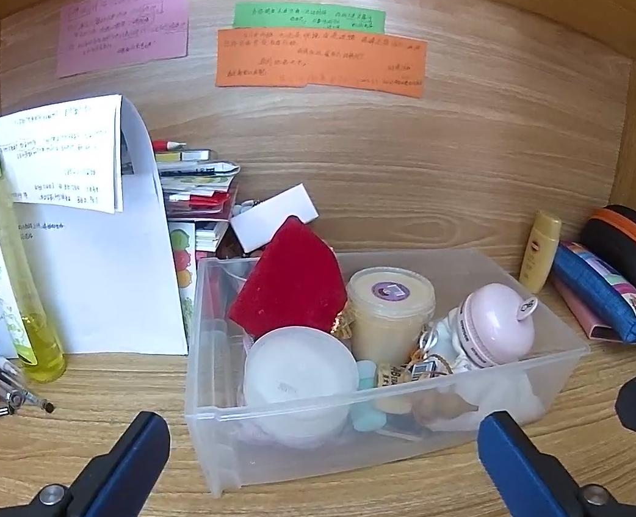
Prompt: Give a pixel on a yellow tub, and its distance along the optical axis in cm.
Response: (389,311), 25 cm

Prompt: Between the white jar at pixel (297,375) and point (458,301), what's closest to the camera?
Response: the white jar at pixel (297,375)

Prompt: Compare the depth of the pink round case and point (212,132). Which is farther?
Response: point (212,132)

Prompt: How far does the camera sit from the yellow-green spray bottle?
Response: 21 cm

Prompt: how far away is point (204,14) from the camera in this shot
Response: 30 cm

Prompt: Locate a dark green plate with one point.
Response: I don't see a dark green plate.

